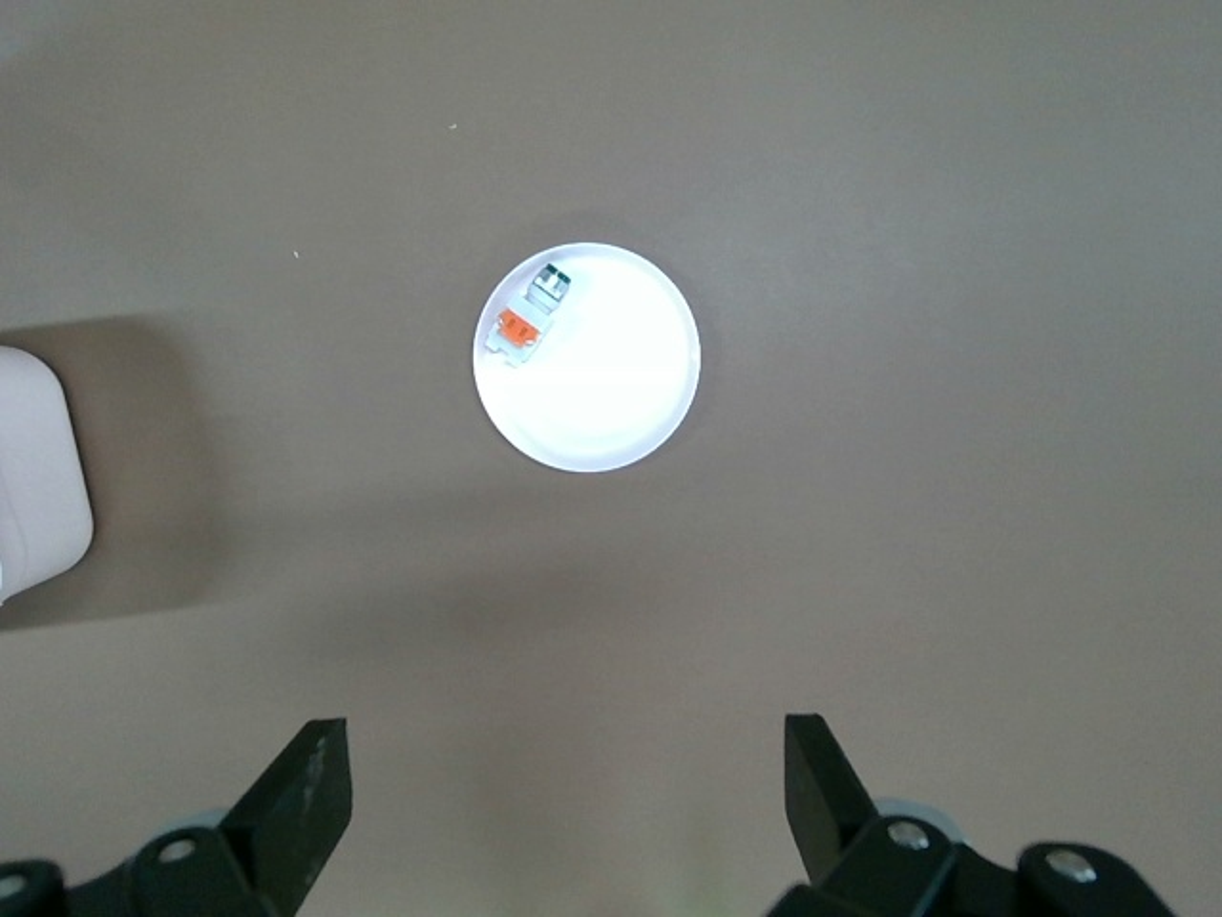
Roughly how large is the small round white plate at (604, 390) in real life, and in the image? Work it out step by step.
True size ~ 18.5 cm
Edge pixels: (587, 243), (587, 470)
Size in pixels = 470 - 243 = 227 px
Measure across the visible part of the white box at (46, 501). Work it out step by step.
True size ~ 17.3 cm
Edge pixels: (46, 367), (46, 577)
Size in pixels = 577 - 367 = 210 px
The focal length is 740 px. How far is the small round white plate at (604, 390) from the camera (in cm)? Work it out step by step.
Distance from the camera = focal length * true size / size in pixels = 740 * 18.5 / 227 = 60.3 cm
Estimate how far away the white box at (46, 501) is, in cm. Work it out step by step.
Distance from the camera = focal length * true size / size in pixels = 740 * 17.3 / 210 = 61.0 cm
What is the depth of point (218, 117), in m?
0.598
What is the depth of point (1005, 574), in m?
0.631
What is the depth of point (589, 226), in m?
0.603
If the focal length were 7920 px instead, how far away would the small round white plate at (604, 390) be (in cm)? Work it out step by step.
Distance from the camera = focal length * true size / size in pixels = 7920 * 18.5 / 227 = 645.5 cm
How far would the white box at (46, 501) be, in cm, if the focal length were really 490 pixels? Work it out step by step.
Distance from the camera = focal length * true size / size in pixels = 490 * 17.3 / 210 = 40.4 cm
